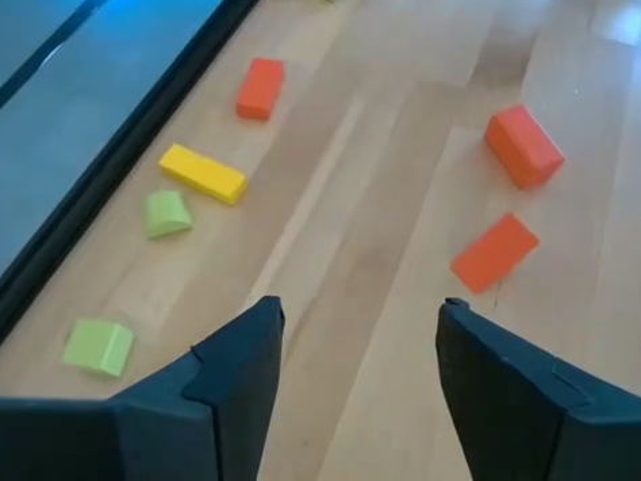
Does the green block at 102,339 need moving right or left to be centred horizontally in the frame?
A: left
B: right
Answer:
B: right
To get the green block at 102,339 over to the yellow block at 215,179, would it have to go right or left in the image?
A: left
B: right
Answer:
B: right
In the picture, does the path from the yellow block at 215,179 to the green block at 102,339 go down or up?
A: up
B: down
Answer:
B: down
